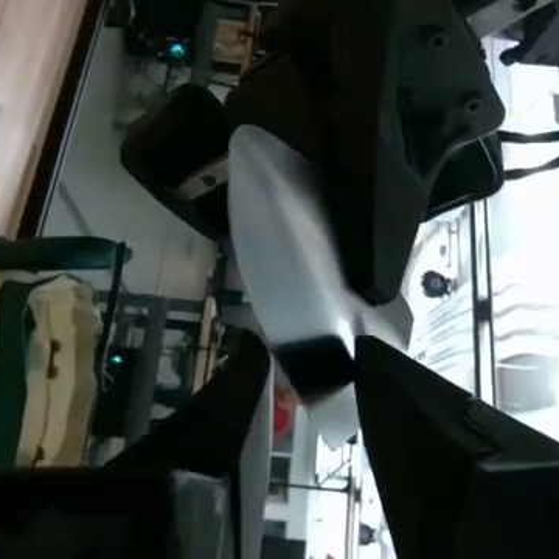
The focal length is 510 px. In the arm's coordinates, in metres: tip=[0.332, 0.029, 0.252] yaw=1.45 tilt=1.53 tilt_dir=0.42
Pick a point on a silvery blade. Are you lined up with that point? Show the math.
Silvery blade: pixel (286, 280)
Where the gripper would land, going straight down: (324, 361)
Offset right in the image ≈ 0.017 m (measured parallel to the ground, though from here the point appears left of the landing spot)
Offset up in the image ≈ 0.003 m
Image right, in the arm's axes = (cos(yaw), sin(yaw)) = (cos(1.45), sin(1.45)) = (0.121, 0.993)
Image up, in the arm's axes = (-sin(yaw), cos(yaw)) = (-0.993, 0.121)
Move = offset right · image right + offset up · image up = 0.017 · (0.121, 0.993) + 0.003 · (-0.993, 0.121) = (-0.001, 0.017) m
Target = tip + move = (0.332, 0.029) + (-0.001, 0.017) = (0.331, 0.046) m
Length of the move = √((-0.001)² + 0.017²) = 0.017 m
Lined up (within 0.02 m)? 0.017 < 0.02, so yes
